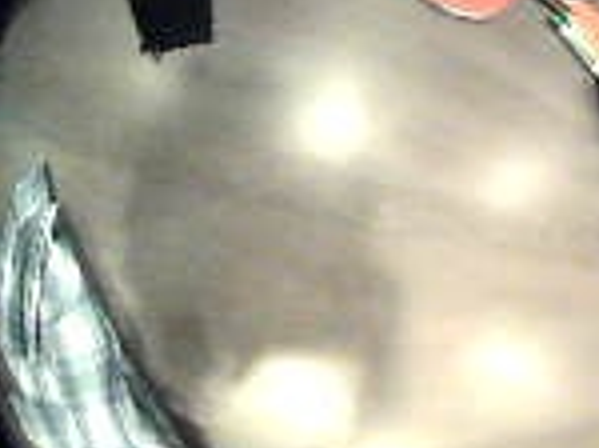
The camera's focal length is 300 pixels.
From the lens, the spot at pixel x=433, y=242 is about 232 mm away.
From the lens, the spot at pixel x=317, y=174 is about 247 mm away.
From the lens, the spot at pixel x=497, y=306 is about 218 mm away.
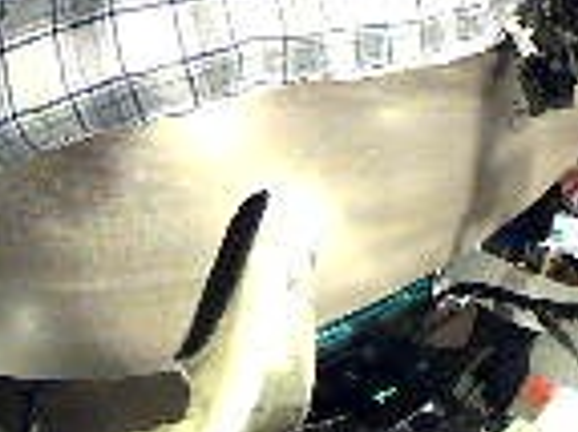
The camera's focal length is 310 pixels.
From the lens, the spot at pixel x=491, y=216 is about 434 mm away.
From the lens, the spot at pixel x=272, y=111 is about 218 mm away.
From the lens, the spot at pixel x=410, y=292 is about 555 mm away.
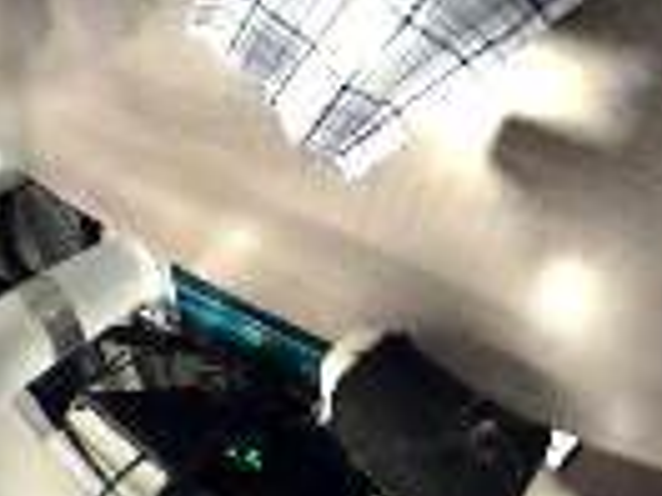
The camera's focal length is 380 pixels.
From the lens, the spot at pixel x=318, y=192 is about 189 mm away.
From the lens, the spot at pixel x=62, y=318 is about 342 mm away.
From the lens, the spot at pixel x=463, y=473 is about 149 mm away.
